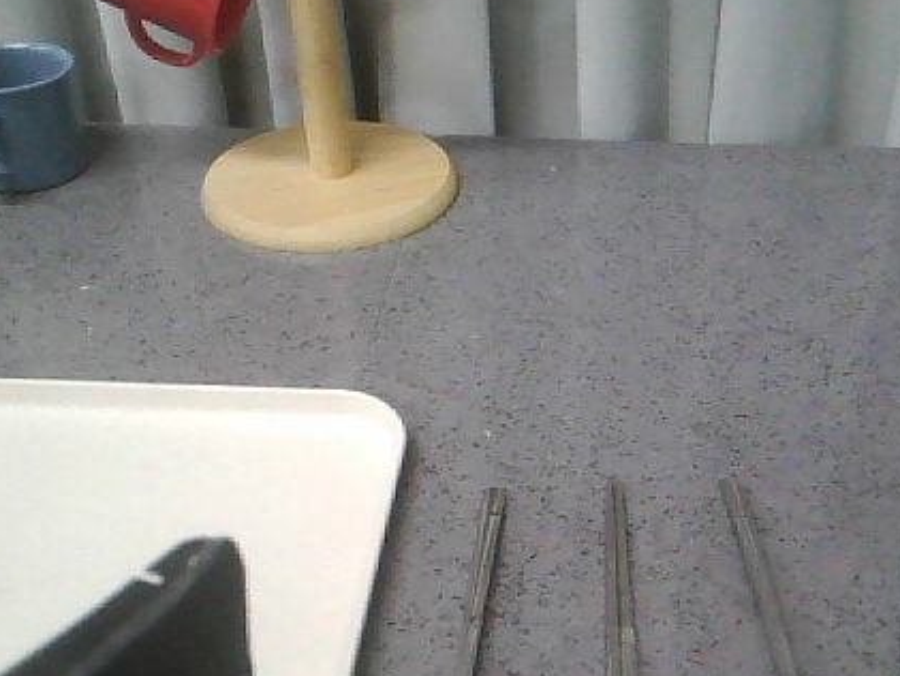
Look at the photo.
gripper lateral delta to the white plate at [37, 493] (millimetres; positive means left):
213
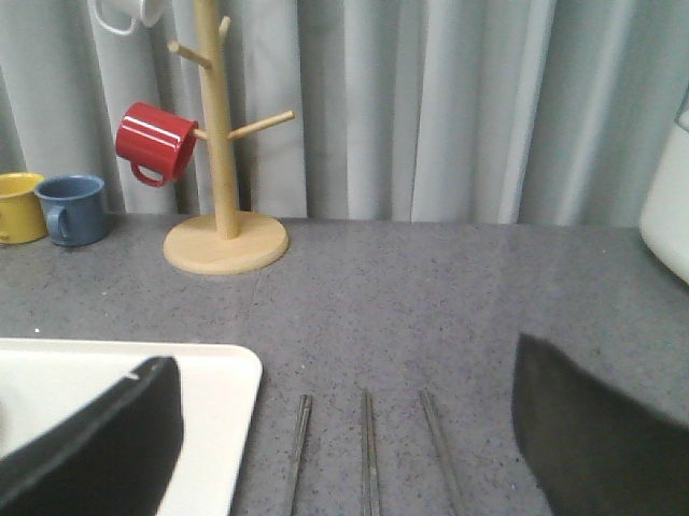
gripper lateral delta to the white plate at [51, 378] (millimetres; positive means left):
245
